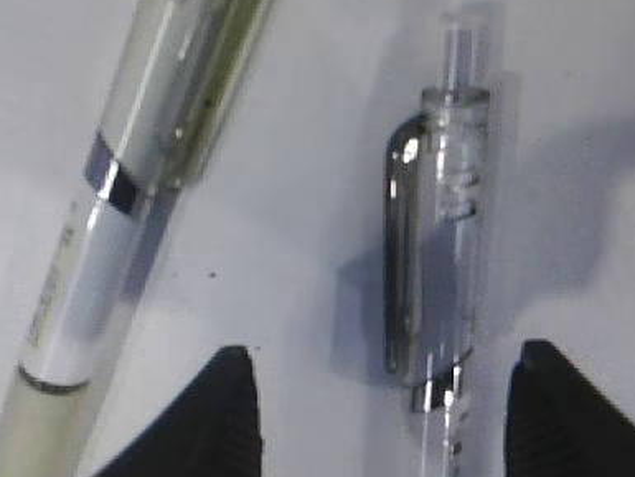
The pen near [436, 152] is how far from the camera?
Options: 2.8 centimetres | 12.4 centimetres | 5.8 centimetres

12.4 centimetres

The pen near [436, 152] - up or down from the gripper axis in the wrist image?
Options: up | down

up

